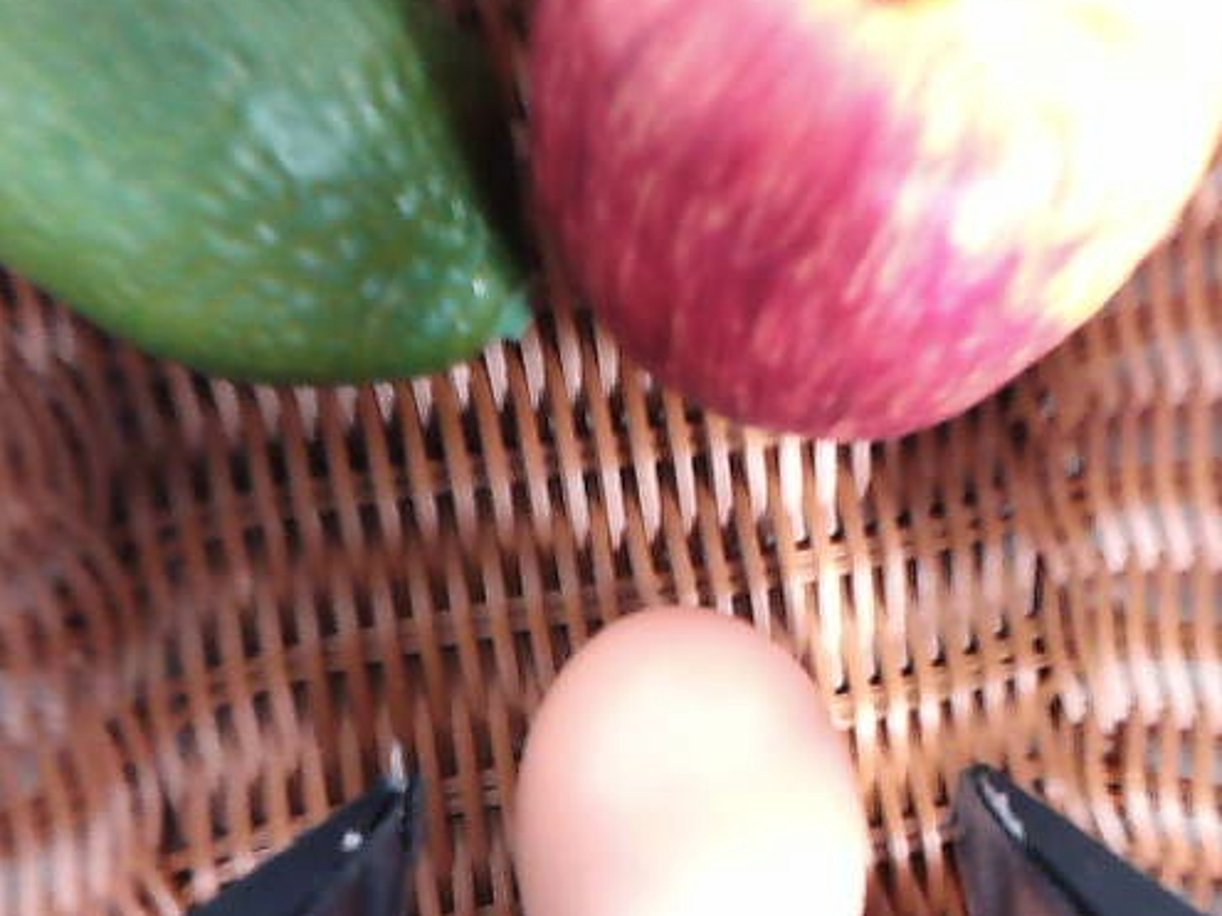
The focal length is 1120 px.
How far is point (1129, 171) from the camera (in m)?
0.10
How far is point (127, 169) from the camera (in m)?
0.10
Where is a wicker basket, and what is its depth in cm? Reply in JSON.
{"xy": [1154, 583], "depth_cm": 15.3}
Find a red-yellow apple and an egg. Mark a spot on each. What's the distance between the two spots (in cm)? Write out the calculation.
Red-yellow apple: pixel (847, 176), depth ≈ 9.4 cm
Egg: pixel (694, 850), depth ≈ 12.4 cm
Gap across the image ≈ 6.6 cm
Depth gap = 12.4 - 9.4 = 3.0 cm
Straight-line distance = sqrt(gap across the image^2 + depth gap^2) = sqrt(6.6^2 + 3.0^2) = 7.2 cm
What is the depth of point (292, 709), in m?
0.16
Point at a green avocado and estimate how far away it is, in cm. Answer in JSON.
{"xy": [238, 146], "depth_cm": 10.7}
